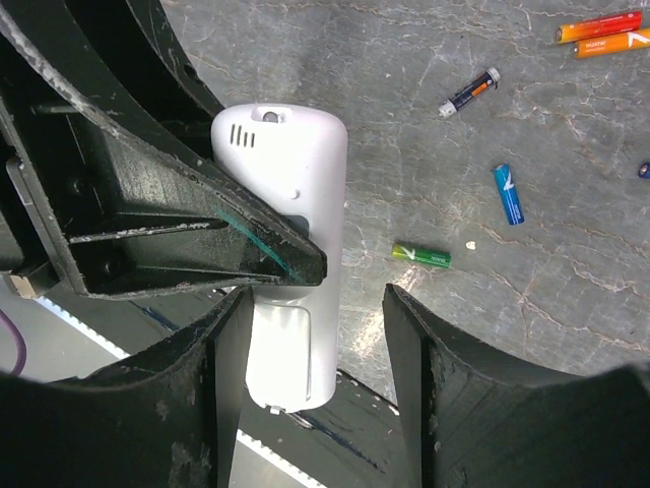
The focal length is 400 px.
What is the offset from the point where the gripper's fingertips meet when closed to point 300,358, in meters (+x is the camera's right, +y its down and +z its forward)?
(-0.007, 0.028, 0.013)

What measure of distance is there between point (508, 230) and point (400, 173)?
88 millimetres

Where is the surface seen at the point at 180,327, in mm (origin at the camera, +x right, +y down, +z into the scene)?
(-133, 77, 368)

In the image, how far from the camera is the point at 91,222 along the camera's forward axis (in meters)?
0.128

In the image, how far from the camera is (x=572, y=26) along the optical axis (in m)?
0.238

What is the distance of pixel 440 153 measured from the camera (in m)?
0.282

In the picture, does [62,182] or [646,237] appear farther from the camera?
[646,237]

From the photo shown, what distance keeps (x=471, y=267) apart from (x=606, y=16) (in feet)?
0.582

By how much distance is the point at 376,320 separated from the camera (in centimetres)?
32.6

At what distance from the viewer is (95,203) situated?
12.9 centimetres

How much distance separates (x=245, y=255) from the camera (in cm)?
13.2

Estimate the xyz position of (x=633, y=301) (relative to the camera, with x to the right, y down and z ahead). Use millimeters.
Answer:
(220, 40, 279)

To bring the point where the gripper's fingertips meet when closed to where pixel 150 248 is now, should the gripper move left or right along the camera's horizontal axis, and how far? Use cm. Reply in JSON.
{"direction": "left", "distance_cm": 5.8}

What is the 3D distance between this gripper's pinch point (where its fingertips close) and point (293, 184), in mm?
46

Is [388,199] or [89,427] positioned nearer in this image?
[89,427]

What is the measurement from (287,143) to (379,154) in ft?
0.597

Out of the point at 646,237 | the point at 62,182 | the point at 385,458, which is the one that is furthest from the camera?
the point at 385,458

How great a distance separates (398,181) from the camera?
11.54 inches

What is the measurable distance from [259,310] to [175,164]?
0.067 metres

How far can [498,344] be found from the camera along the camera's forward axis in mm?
308

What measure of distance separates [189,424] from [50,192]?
0.083 metres

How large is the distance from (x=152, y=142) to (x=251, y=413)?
0.323 meters

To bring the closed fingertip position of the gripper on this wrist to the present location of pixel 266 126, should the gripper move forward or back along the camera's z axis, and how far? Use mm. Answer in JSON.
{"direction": "back", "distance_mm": 29}

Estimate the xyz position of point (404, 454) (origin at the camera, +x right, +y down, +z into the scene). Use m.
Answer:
(0.073, 0.187, 0.351)

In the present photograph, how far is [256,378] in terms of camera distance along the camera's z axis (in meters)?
0.174

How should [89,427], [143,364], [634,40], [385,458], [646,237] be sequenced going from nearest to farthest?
[89,427]
[143,364]
[634,40]
[646,237]
[385,458]

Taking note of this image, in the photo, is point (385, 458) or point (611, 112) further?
point (385, 458)
